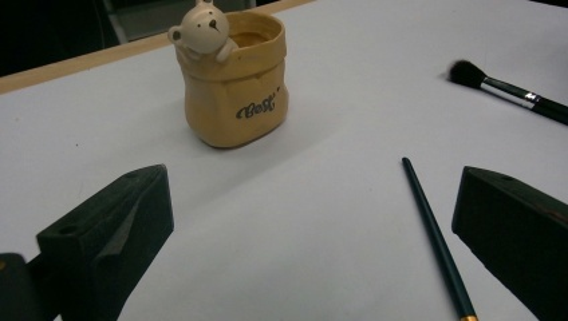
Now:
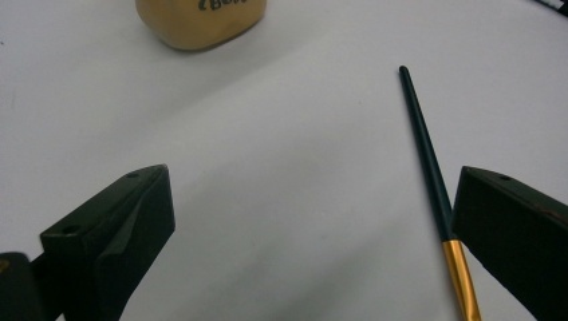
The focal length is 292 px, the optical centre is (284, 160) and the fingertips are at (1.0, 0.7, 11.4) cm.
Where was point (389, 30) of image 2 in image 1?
[391, 128]
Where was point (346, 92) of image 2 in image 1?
[357, 181]
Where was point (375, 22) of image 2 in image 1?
[379, 122]
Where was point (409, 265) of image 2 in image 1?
out of view
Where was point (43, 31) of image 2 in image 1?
[109, 134]
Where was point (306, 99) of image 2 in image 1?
[323, 187]
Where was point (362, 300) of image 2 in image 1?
out of view
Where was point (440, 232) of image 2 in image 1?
[457, 308]
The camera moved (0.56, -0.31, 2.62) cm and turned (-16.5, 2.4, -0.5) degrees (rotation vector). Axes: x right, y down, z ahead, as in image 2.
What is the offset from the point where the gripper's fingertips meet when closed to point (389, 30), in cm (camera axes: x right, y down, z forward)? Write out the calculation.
Same point in image 1: (391, 128)
Lens distortion: small, but the point shifts too little to triangulate reliably
Depth ≈ 20.4 cm
Right of the camera = (x - centre x) * depth / focal length = (389 - 284) * 20.4 / 292 = 7.3 cm
Down from the camera = (y - centre y) * depth / focal length = (30 - 160) * 20.4 / 292 = -9.1 cm
From the fingertips = (right, down, depth) - fingertips = (7.3, -9.1, 20.4) - (1.0, 0.7, 11.4) = (6.3, -9.8, 9.0) cm
If I closed now, would that point be between the fingertips? no
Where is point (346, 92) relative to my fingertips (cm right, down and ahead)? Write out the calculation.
Same point in image 1: (357, 181)
Lens distortion: small
Without the rotation = (357, 181) rotated by (16.5, -2.4, 0.5) degrees = (346, 97)
Disparity in y = 97 - 92 = 5 px, too small to triangulate
Depth ≈ 17.5 cm
Right of the camera = (x - centre x) * depth / focal length = (346 - 284) * 17.5 / 292 = 3.7 cm
Down from the camera = (y - centre y) * depth / focal length = (92 - 160) * 17.5 / 292 = -4.1 cm
From the fingertips = (right, down, depth) - fingertips = (3.7, -4.1, 17.5) - (1.0, 0.7, 11.4) = (2.7, -4.8, 6.1) cm
If I closed now, would that point be between the fingertips? no
